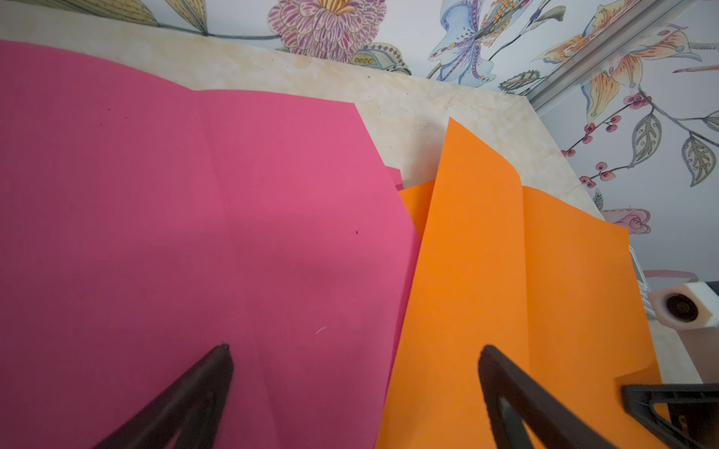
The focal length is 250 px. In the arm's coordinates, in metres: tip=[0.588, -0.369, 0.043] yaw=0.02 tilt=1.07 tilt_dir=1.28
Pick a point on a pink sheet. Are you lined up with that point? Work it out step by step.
Pink sheet: pixel (194, 213)
Spot straight below the gripper: (332, 363)
Gap right in the picture ≈ -0.068 m
Gap up in the picture ≈ 0.053 m
Picture right, in the arm's axes = (cos(yaw), sin(yaw)) = (cos(0.02), sin(0.02)) = (1.000, 0.020)
Picture up, in the arm's axes = (-sin(yaw), cos(yaw)) = (-0.020, 1.000)
Move = gap right × picture right + gap up × picture up = -0.068 × (1.000, 0.020) + 0.053 × (-0.020, 1.000) = (-0.069, 0.052) m
New position = tip + move = (0.588, -0.369) + (-0.069, 0.052) = (0.519, -0.317) m
Length of the move = √((-0.069)² + 0.052²) = 0.086 m
Lined up (within 0.02 m)? 0.086 ≥ 0.02, so no
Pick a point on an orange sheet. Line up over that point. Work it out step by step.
Orange sheet: pixel (486, 272)
Spot straight below the gripper: (332, 363)
Gap right in the picture ≈ 0.097 m
Gap up in the picture ≈ 0.048 m
Picture right, in the arm's axes = (cos(yaw), sin(yaw)) = (cos(0.02), sin(0.02)) = (1.000, 0.020)
Picture up, in the arm's axes = (-sin(yaw), cos(yaw)) = (-0.020, 1.000)
Move = gap right × picture right + gap up × picture up = 0.097 × (1.000, 0.020) + 0.048 × (-0.020, 1.000) = (0.096, 0.050) m
New position = tip + move = (0.588, -0.369) + (0.096, 0.050) = (0.684, -0.319) m
Length of the move = √(0.096² + 0.050²) = 0.108 m
Lined up before moving (within 0.02 m)? 0.108 ≥ 0.02, so no
